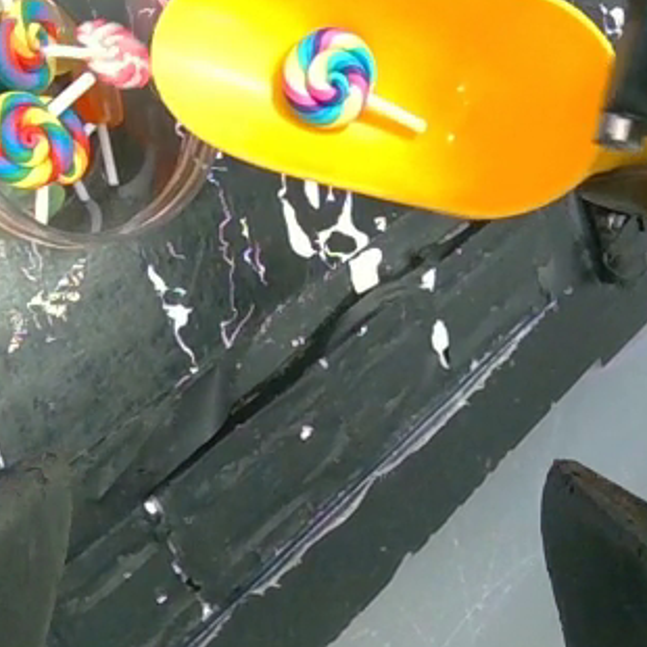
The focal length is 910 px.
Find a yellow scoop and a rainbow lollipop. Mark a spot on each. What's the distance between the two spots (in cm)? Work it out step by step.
Yellow scoop: at (495, 59), depth ≈ 24.1 cm
Rainbow lollipop: at (328, 65), depth ≈ 24.2 cm
Offset in the image plane ≈ 4.5 cm
Depth offset = 24.2 - 24.1 = 0.1 cm
Total distance = sqrt(offset in the image plane^2 + depth offset^2) = sqrt(4.5^2 + 0.1^2) = 4.5 cm
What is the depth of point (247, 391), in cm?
36.2
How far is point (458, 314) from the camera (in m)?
0.44
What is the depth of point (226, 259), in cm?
34.0
